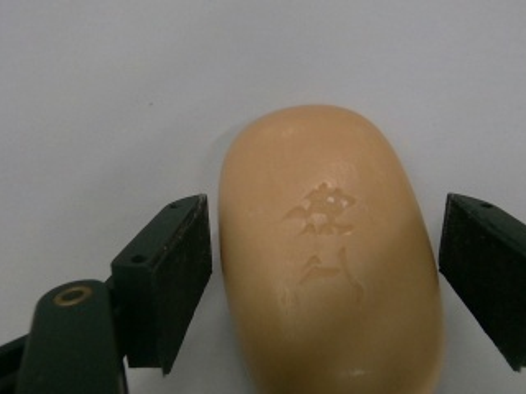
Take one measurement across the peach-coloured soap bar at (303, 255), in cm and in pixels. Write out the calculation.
Actual size ≈ 5.0 cm
Endpoints: (222, 265), (428, 242)
Apparent size = √((428 - 222)² + (265 - 242)²) = 207 px
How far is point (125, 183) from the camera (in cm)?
12.4
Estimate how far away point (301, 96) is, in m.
0.134
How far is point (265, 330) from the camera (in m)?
0.077
